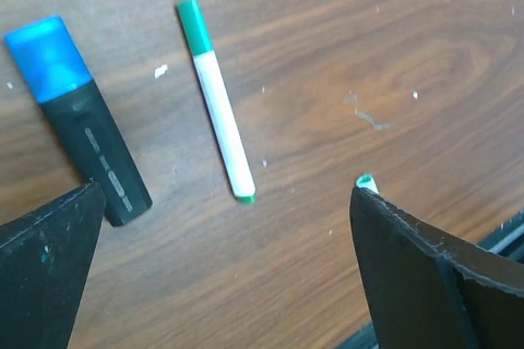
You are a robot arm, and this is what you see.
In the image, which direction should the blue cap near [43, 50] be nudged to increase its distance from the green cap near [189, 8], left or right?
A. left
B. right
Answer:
A. left
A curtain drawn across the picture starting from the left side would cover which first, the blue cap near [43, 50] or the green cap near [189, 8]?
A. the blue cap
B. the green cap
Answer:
A. the blue cap
